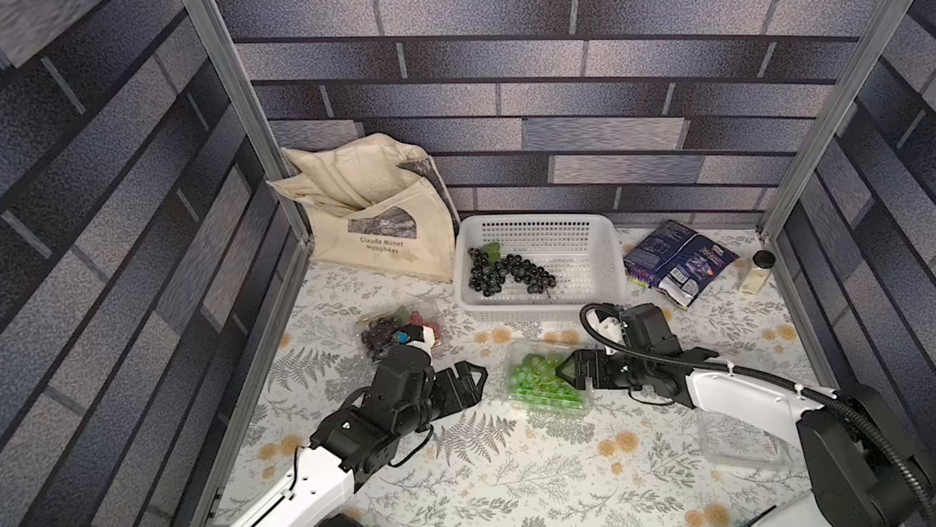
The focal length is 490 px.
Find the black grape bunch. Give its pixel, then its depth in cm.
(488, 267), 104.7 cm
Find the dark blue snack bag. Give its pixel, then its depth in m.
(685, 265), 1.106 m
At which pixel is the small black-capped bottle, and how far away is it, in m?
(762, 262), 1.043 m
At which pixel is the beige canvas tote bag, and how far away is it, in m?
(397, 218), 1.083 m
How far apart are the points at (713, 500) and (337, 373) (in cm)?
73.8
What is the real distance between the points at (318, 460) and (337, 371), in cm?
47.1
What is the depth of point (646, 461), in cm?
87.1
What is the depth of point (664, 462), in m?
0.867
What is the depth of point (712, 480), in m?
0.849
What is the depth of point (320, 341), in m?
1.032
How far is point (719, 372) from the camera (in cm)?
61.5
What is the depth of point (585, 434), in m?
0.902
